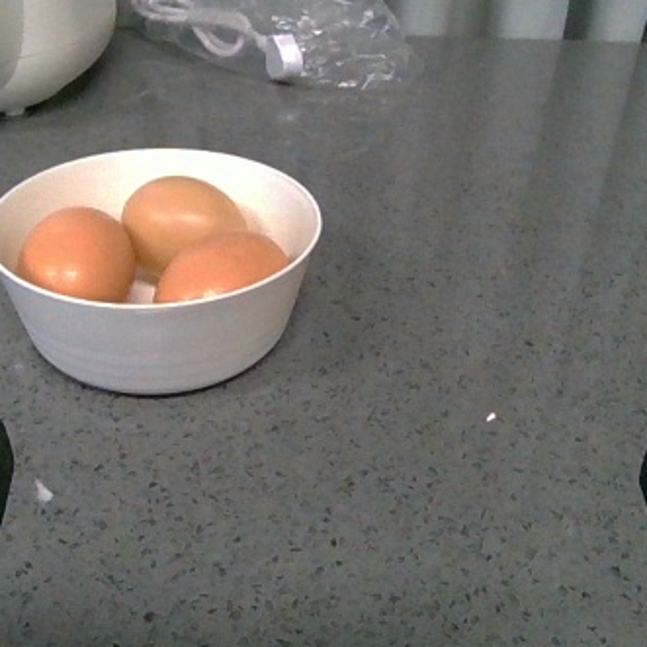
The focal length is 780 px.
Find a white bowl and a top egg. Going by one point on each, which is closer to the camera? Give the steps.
White bowl: pixel (145, 348), depth: about 24.2 cm
Top egg: pixel (176, 212), depth: about 29.5 cm
Compare the depths: 24.2 < 29.5
Answer: white bowl
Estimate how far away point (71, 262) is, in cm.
26.9
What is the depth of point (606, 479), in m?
0.237
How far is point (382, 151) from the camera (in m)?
0.461
